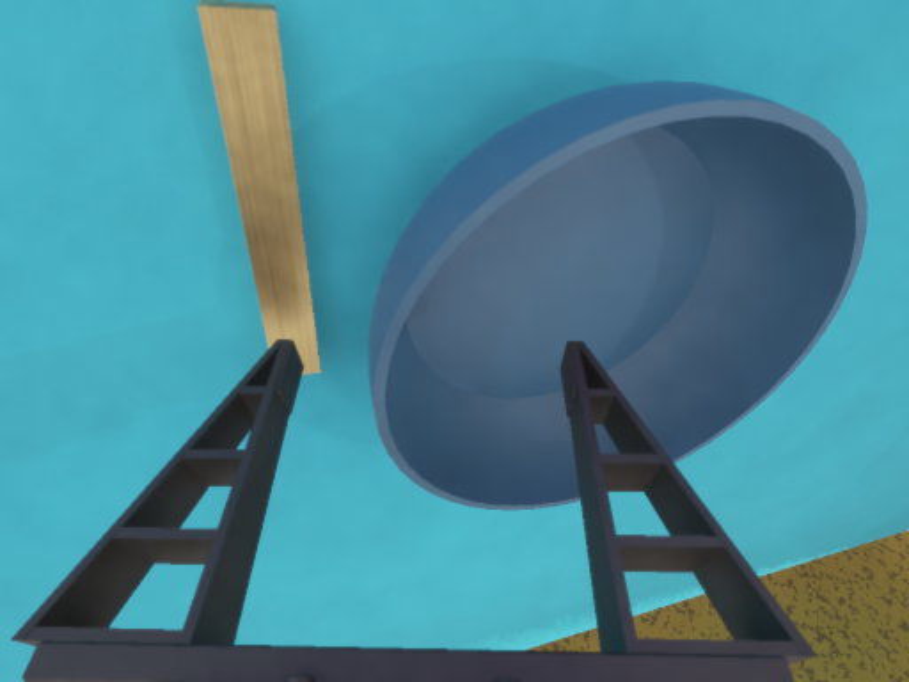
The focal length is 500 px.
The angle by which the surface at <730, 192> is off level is 53°.
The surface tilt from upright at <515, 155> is 2°.
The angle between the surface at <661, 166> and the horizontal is 0°.
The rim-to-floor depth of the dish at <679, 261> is 42 millimeters.
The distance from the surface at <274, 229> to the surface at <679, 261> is 139 millimeters.
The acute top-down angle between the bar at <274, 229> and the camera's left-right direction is 85°.
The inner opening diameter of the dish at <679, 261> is 139 millimeters.
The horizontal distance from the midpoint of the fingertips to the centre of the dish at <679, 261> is 55 millimeters.
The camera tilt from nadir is 44°.
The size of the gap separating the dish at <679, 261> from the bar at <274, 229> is 19 millimeters.
